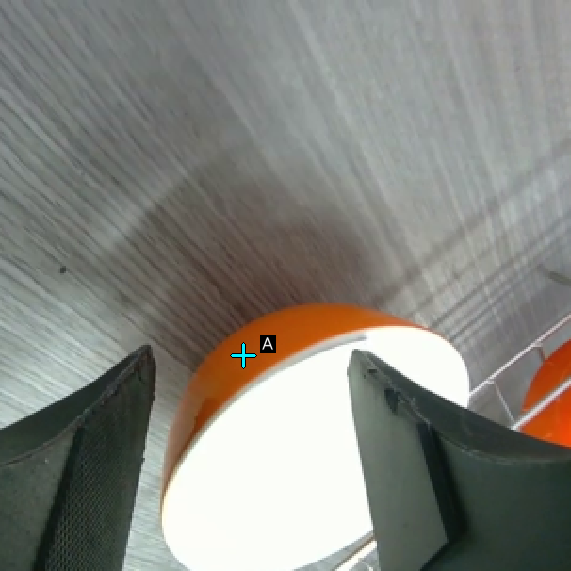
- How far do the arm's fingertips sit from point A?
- 0.5 centimeters
